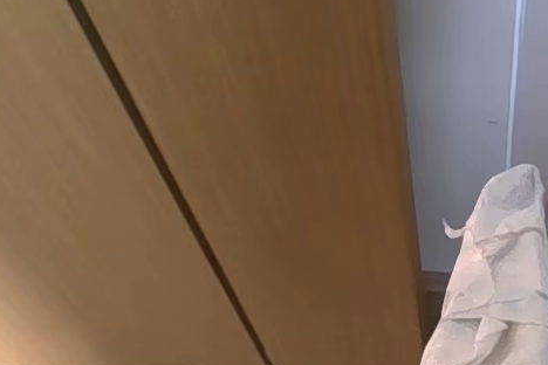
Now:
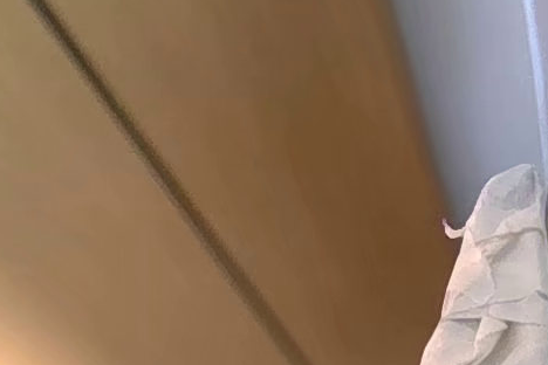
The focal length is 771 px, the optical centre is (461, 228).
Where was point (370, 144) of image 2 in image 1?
[329, 8]
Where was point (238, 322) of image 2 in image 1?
[149, 208]
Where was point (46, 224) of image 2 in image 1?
out of view
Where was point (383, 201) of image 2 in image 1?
[334, 84]
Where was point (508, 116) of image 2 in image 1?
[483, 23]
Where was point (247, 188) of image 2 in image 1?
[178, 43]
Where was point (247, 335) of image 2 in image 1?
[158, 224]
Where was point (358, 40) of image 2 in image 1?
out of view
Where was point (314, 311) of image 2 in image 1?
[238, 207]
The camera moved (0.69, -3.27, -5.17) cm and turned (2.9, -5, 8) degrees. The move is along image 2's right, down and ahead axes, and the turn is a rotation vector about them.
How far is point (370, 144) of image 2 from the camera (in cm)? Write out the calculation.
Same point in image 1: (329, 8)
Lens distortion: small
Without the rotation = (329, 8) rotated by (-2.9, 5, -8) degrees = (373, 67)
Parallax in y = 67 - 144 = -77 px
Pixels from centre = 67 - 228 = -161 px
Depth = (focal length * move down - pixels from centre * move ahead) / parallax = (771 * (-3.27) - (-161) * (-5.17)) / (-77) = (-2521.17 - 832.37) / (-77) = -3353.54 / (-77) = 43.6 cm
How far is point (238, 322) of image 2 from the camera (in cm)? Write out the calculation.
Same point in image 1: (149, 208)
Lens distortion: small
Without the rotation = (149, 208) rotated by (-2.9, 5, -8) degrees = (227, 285)
Parallax in y = 285 - 322 = -37 px
Pixels from centre = 285 - 228 = 57 px
Depth = (focal length * move down - pixels from centre * move ahead) / parallax = (771 * (-3.27) - 57 * (-5.17)) / (-37) = (-2521.17 - (-294.69)) / (-37) = -2226.48 / (-37) = 60.2 cm
